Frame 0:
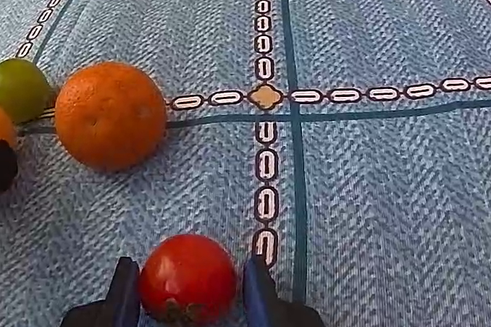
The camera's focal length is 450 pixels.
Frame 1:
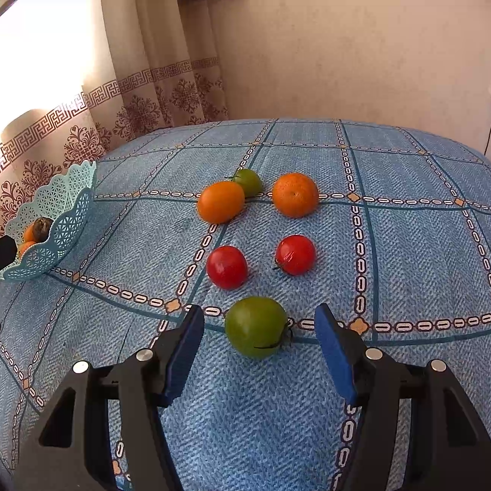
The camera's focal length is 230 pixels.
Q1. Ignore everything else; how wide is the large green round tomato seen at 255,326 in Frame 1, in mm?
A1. Approximately 33 mm.

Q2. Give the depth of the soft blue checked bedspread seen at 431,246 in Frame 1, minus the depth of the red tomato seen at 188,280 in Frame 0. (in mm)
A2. 47 mm.

